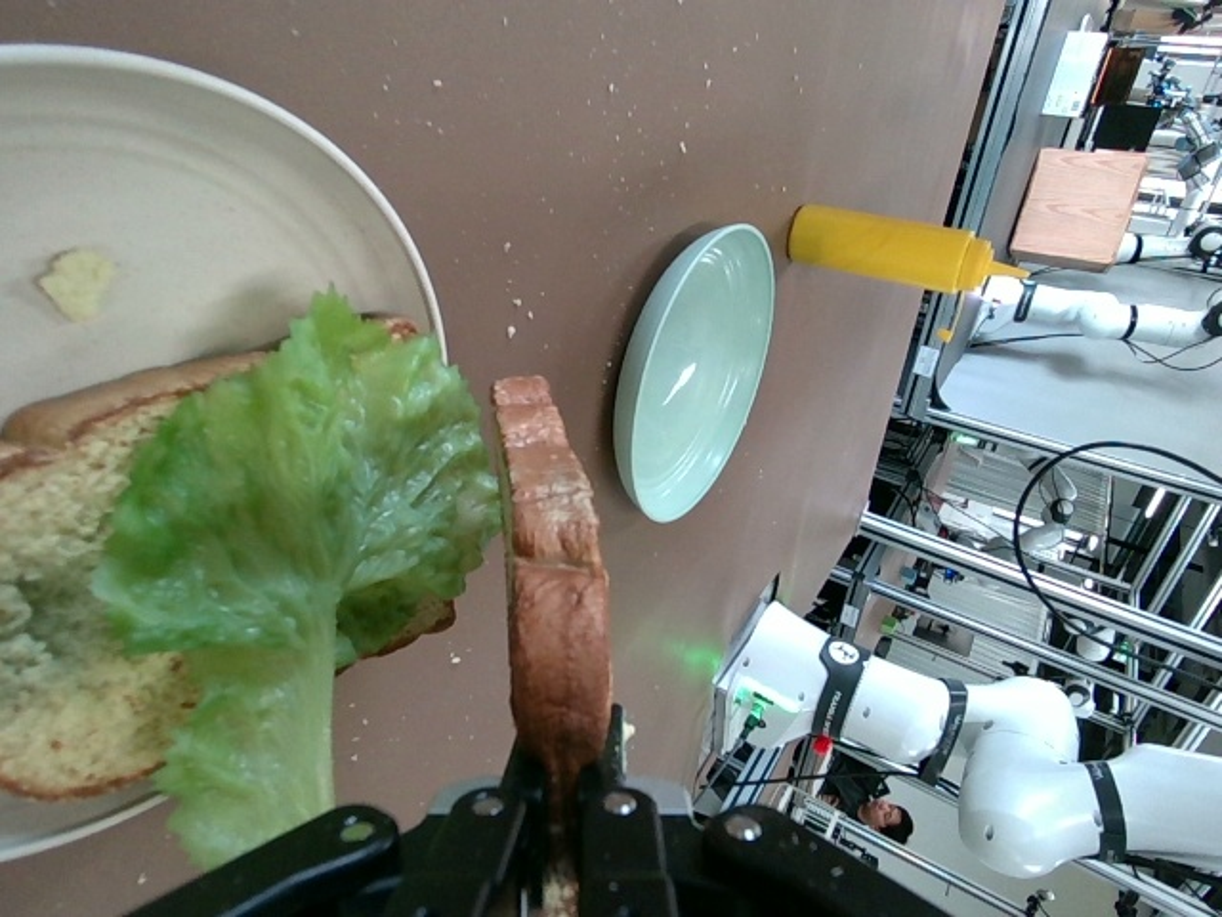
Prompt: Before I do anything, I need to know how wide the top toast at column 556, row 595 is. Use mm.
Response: about 17 mm

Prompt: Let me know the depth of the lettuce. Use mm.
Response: about 198 mm

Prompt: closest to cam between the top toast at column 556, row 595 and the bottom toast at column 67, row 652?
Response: the top toast

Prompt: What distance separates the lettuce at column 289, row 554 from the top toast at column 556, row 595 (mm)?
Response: about 105 mm

